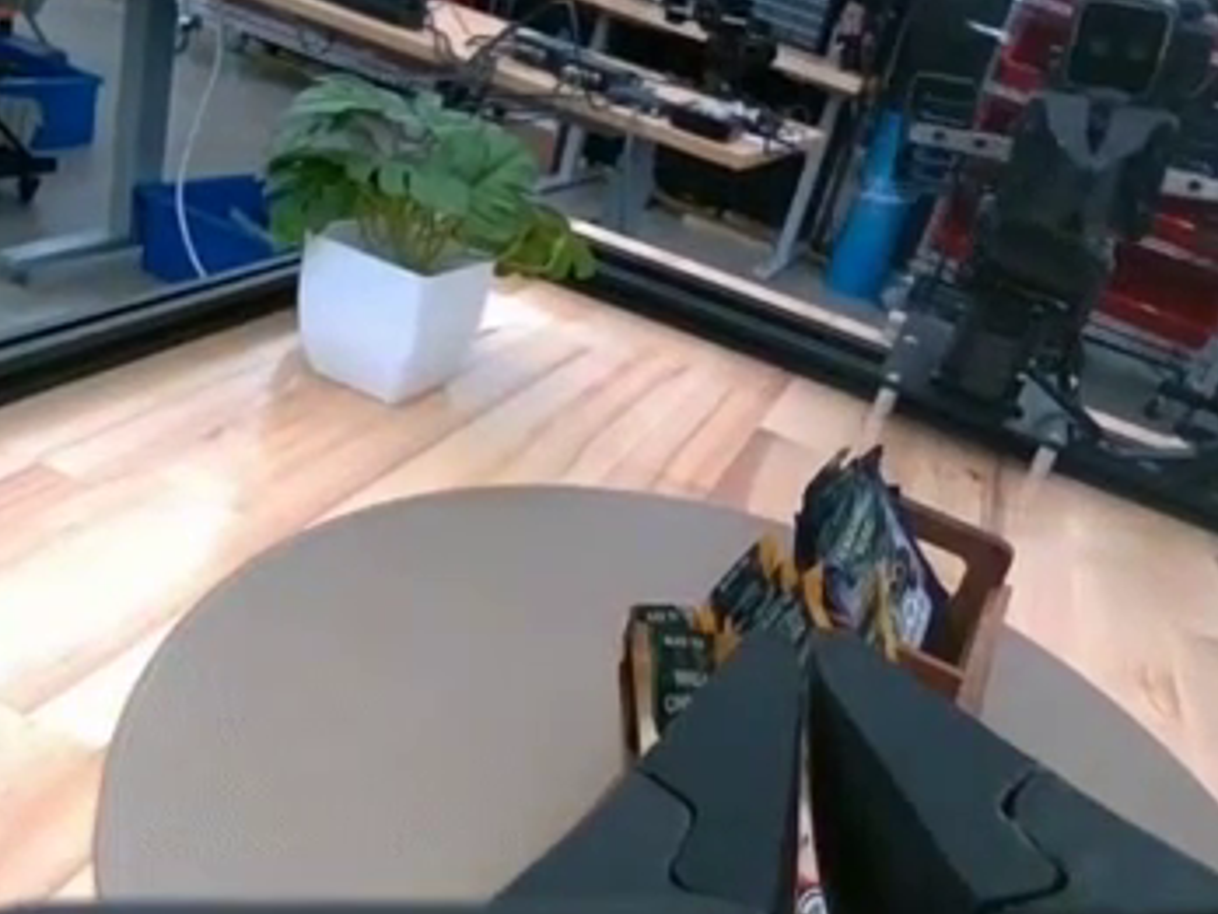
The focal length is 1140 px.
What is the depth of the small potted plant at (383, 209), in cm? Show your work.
Actual size ≈ 13.2 cm
Edges: (298, 95), (474, 331)
Apparent size = √((474 - 298)² + (331 - 95)²) = 294 px
Distance = focal length · actual size / apparent size = 1140 · 13.2 / 294 = 51.2 cm
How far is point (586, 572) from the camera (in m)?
0.448
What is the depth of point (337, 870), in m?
0.285
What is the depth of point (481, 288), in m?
0.542
